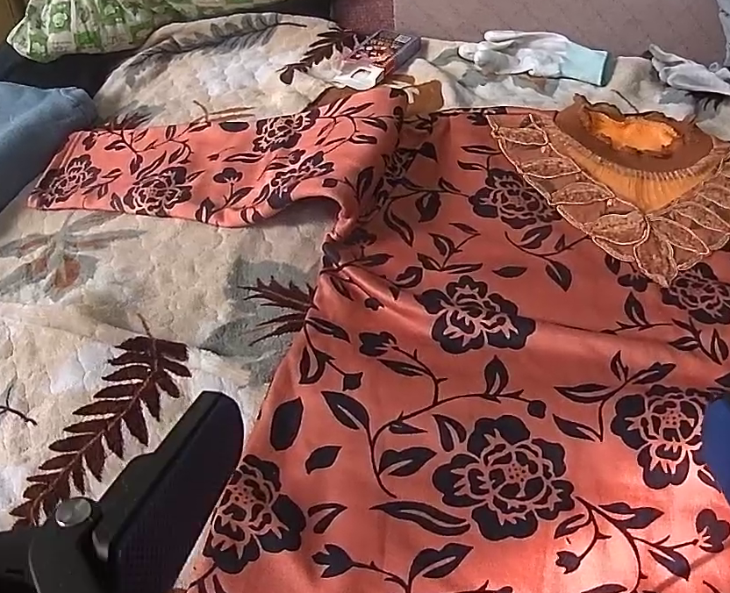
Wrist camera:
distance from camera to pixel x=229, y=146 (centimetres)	52
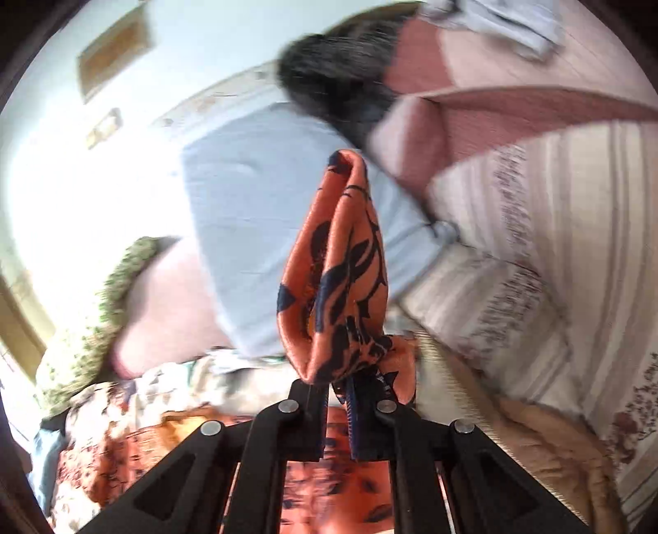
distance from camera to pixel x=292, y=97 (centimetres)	47
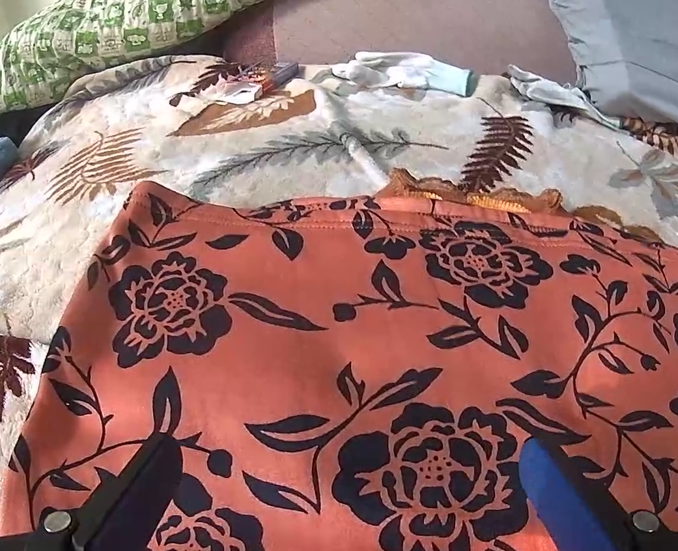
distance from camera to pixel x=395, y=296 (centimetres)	20
